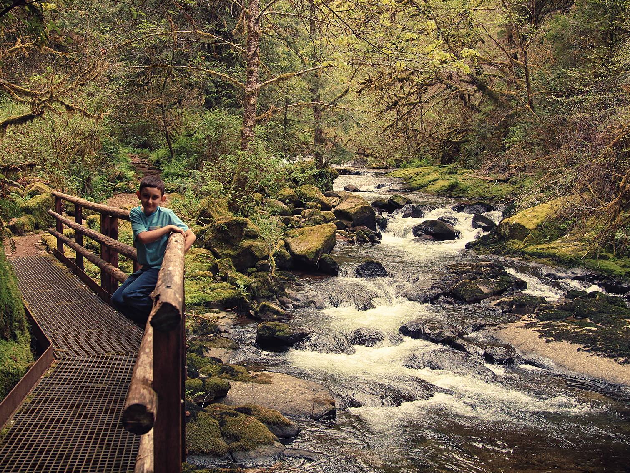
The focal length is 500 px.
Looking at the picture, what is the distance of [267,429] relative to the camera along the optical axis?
19.2ft

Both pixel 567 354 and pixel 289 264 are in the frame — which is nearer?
pixel 567 354

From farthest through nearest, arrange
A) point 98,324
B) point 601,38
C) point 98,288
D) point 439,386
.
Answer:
point 601,38
point 439,386
point 98,288
point 98,324

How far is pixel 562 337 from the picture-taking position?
9.05 meters

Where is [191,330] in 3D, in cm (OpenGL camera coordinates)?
(-215, -162, -863)

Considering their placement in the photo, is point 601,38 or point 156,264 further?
point 601,38

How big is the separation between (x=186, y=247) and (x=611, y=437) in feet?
19.3

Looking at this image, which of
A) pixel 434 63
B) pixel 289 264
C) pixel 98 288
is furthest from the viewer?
pixel 289 264

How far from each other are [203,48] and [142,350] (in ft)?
59.9

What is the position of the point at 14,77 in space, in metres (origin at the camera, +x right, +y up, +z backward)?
(-8.81, 4.64, -14.29)

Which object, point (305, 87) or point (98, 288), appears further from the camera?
point (305, 87)

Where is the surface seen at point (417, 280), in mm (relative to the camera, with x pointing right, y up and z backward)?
(2542, -1091, -12412)

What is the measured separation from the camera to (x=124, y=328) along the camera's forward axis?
17.3 ft

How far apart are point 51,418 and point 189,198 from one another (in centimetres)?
1013

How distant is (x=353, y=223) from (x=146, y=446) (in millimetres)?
14859

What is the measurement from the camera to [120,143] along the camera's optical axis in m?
18.5

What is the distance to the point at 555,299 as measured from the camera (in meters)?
11.1

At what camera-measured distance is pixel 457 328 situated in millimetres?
9532

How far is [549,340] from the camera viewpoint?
8.98m

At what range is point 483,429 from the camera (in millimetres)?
6497

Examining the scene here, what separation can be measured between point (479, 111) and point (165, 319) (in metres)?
23.0

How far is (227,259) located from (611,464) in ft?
26.6

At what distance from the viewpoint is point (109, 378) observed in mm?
4211
